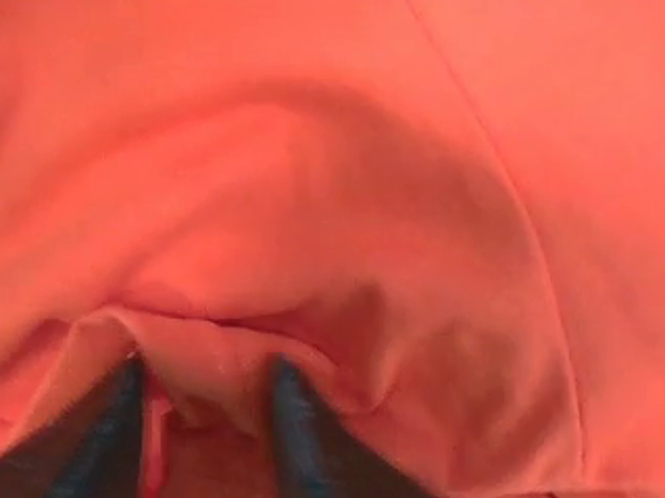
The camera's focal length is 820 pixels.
The picture puts the spot at x=215, y=217 at a depth of 5.5 in.
The picture puts the spot at x=453, y=480 at a depth of 5.7 in.
The picture puts the spot at x=249, y=142 at a depth of 5.4 in.
The picture puts the spot at x=653, y=78 at a depth of 5.4 in.
The picture puts the spot at x=357, y=96 at a depth of 5.1 in.
The picture puts the spot at x=11, y=288 at a depth of 5.5 in.
